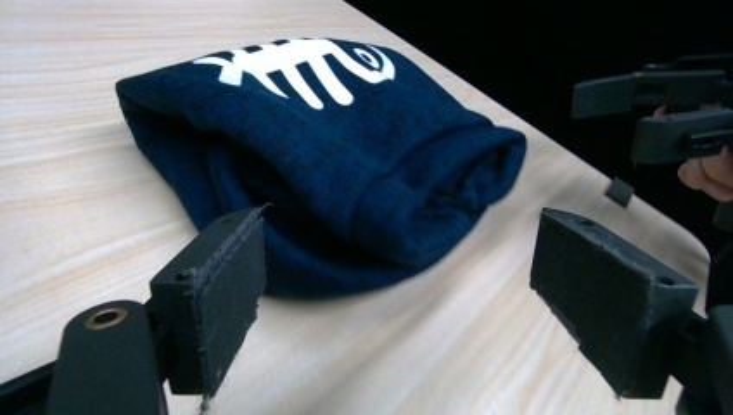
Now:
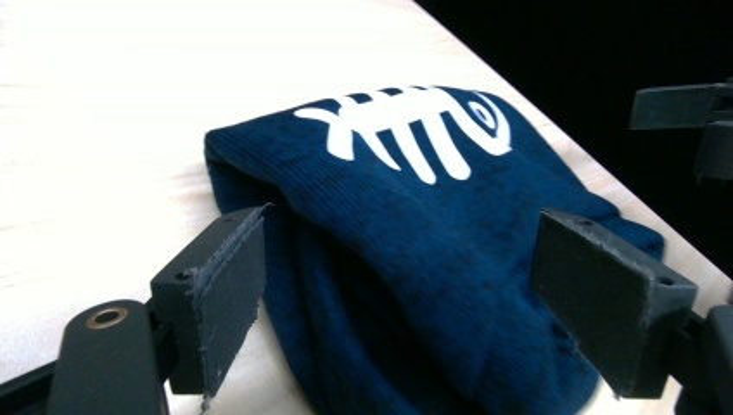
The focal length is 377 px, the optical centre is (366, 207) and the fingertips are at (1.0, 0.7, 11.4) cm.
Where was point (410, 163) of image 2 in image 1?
[300, 95]
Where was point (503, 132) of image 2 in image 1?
[388, 71]
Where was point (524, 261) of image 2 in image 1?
[404, 158]
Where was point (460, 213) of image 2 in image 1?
[347, 129]
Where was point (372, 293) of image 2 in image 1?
[271, 184]
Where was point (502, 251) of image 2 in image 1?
[384, 153]
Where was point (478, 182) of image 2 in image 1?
[360, 105]
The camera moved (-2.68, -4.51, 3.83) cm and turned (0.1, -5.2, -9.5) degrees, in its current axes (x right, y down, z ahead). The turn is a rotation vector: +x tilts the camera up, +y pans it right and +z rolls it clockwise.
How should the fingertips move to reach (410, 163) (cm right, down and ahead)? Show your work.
Same point in image 1: (300, 95)
Lens distortion: small
With the camera's turn undone = (300, 95) rotated by (-0.1, 5.2, 9.5) degrees = (354, 90)
Parallax in y = 90 − 163 = -73 px
Pixels from centre = 90 − 207 = -117 px
Depth = (focal length × move down − pixels from centre × move ahead) / parallax = (377 × (-4.51) − (-117) × 3.83) / (-73) = (-1700.27 − (-448.11)) / (-73) = -1252.16 / (-73) = 17.2 cm
Right of the camera = (x − centre x) × depth / focal length = (410 − 366) × 17.2 / 377 = 2.0 cm
Down from the camera = (y − centre y) × depth / focal length = (163 − 207) × 17.2 / 377 = -2.0 cm
From the fingertips = (right, down, depth) − fingertips = (2.0, -2.0, 17.2) − (1.0, 0.7, 11.4) = (1.0, -2.7, 5.8) cm
Between the fingers? no
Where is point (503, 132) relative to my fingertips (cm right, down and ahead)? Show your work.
Same point in image 1: (388, 71)
Lens distortion: small
With the camera's turn undone = (388, 71) rotated by (-0.1, 5.2, 9.5) degrees = (445, 78)
Parallax in x = 445 − 503 = -58 px
Pixels from centre = 445 − 366 = 79 px
Depth = (focal length × move right − pixels from centre × move ahead) / parallax = (377 × (-2.68) − 79 × 3.83) / (-58) = (-1010.36 − 302.57) / (-58) = -1312.93 / (-58) = 22.6 cm
Right of the camera = (x − centre x) × depth / focal length = (503 − 366) × 22.6 / 377 = 8.2 cm
Down from the camera = (y − centre y) × depth / focal length = (132 − 207) × 22.6 / 377 = -4.5 cm
From the fingertips = (right, down, depth) − fingertips = (8.2, -4.5, 22.6) − (1.0, 0.7, 11.4) = (7.2, -5.2, 11.2) cm
Between the fingers? no
